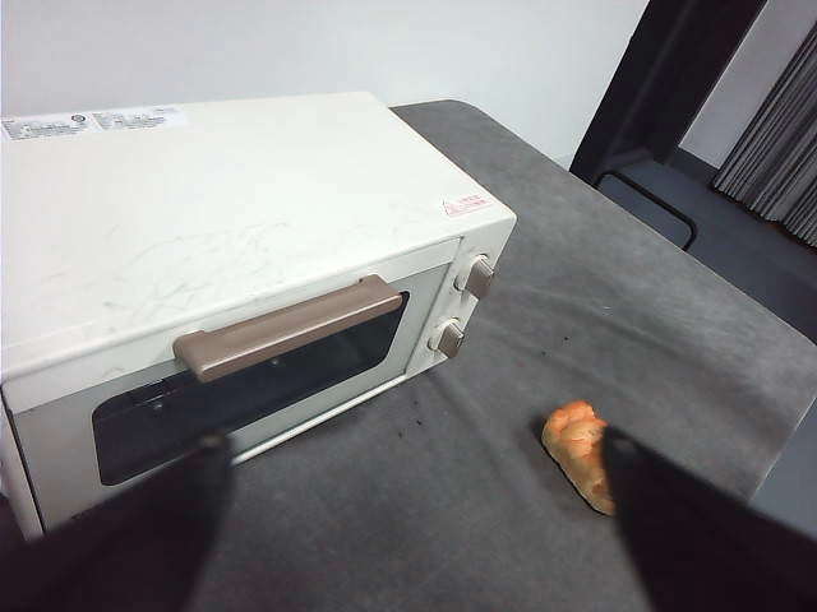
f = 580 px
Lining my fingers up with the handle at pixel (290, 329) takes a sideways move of 0.071 m left.
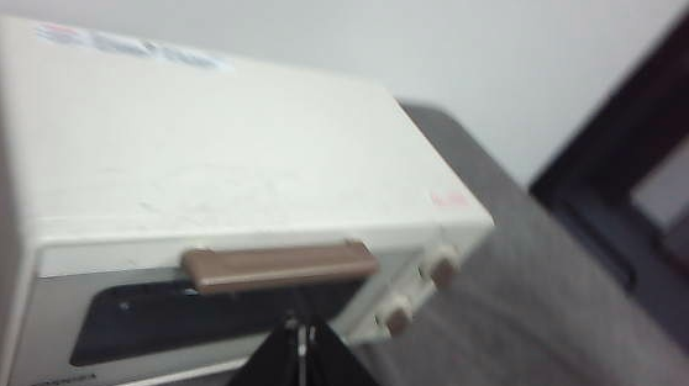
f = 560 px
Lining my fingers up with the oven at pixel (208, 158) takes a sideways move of 0.063 m left.
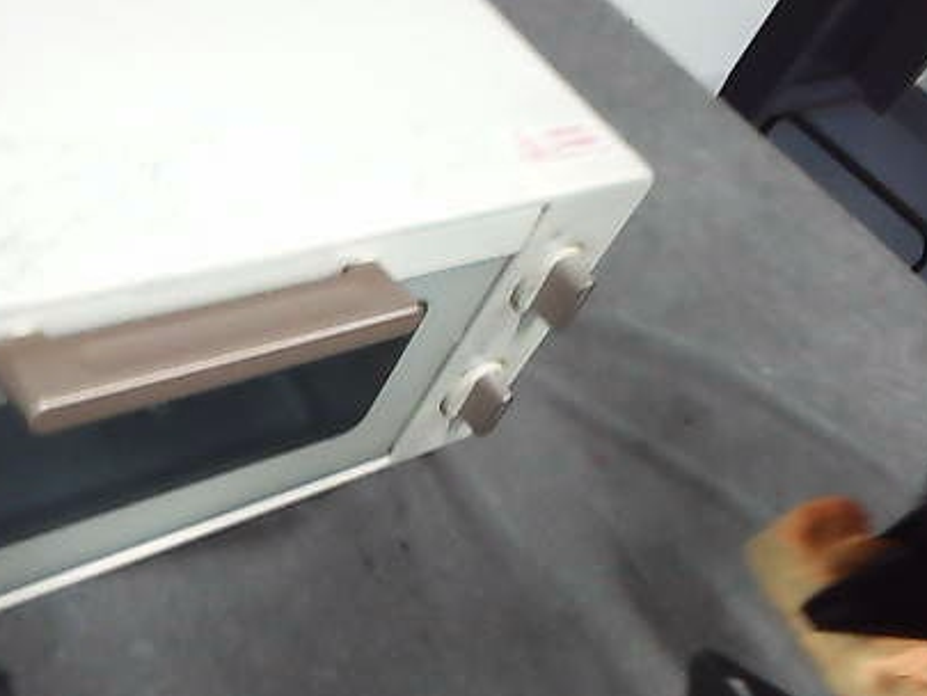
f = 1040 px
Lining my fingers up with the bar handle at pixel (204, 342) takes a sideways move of 0.043 m left.
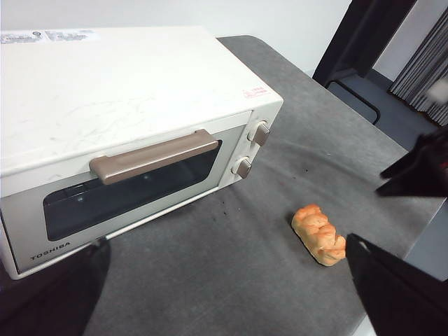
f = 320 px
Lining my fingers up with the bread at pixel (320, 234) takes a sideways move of 0.146 m right.
